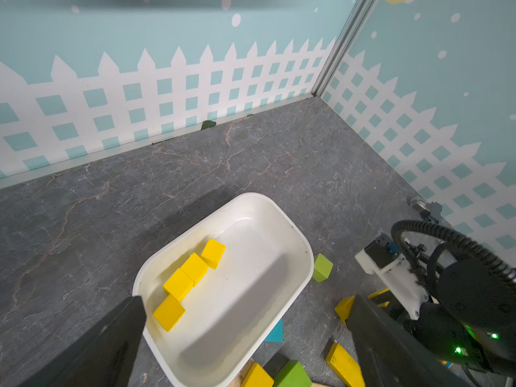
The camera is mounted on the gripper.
> Which way is the white tub at (251, 234) from the gripper, left or right?
right
> would 20 inches of forward travel leave the gripper short of the white tub at (251, 234)
no
